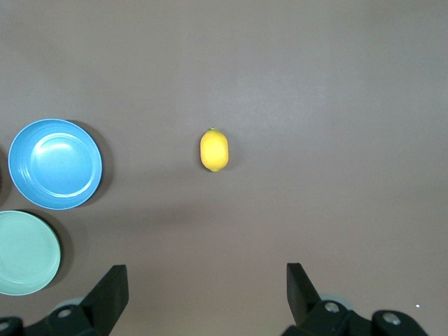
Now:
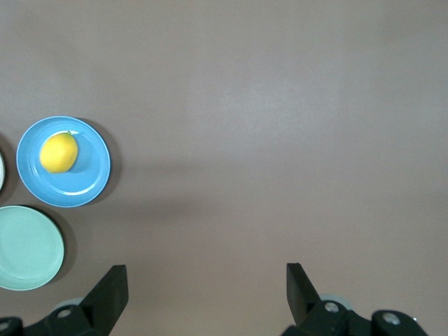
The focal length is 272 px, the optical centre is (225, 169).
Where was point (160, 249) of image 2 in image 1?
[156, 248]
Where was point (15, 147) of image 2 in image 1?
[6, 152]
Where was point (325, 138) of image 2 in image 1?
[316, 127]
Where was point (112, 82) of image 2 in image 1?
[100, 82]
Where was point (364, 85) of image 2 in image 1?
[352, 72]
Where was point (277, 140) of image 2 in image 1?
[268, 132]
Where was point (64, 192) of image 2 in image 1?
[57, 194]
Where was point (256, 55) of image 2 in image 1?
[242, 48]
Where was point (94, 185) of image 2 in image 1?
[87, 186]
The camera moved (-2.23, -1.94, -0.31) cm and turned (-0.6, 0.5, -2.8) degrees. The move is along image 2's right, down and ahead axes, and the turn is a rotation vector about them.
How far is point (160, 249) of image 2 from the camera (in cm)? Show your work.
In image 1: (156, 248)
Lens distortion: small
With the camera's turn undone = (156, 248) rotated by (0.6, -0.5, 2.8) degrees = (150, 242)
Shift in x = 150 − 160 = -10 px
Pixels from centre = 150 − 225 = -75 px
Depth = (focal length × move right − pixels from centre × move ahead) / shift = (272 × (-2.23) − (-75) × (-0.31)) / (-10) = (-606.56 − 23.25) / (-10) = -629.81 / (-10) = 63.0 cm
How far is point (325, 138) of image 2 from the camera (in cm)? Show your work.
In image 1: (316, 127)
Lens distortion: small
With the camera's turn undone = (316, 127) rotated by (0.6, -0.5, 2.8) degrees = (316, 129)
Shift in x = 316 − 325 = -9 px, too small to triangulate
Depth by eye ≈ 60.9 cm
